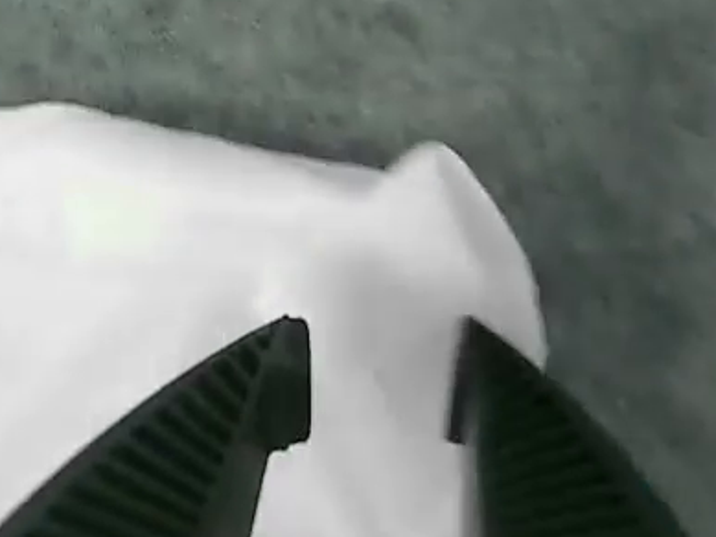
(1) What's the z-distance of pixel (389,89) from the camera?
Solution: About 20.2 cm.
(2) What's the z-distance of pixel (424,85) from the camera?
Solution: About 20.4 cm.
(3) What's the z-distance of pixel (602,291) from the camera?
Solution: About 20.4 cm.
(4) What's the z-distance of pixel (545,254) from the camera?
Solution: About 20.3 cm.
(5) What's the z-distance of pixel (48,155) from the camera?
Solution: About 17.2 cm.
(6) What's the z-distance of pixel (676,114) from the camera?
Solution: About 21.5 cm.
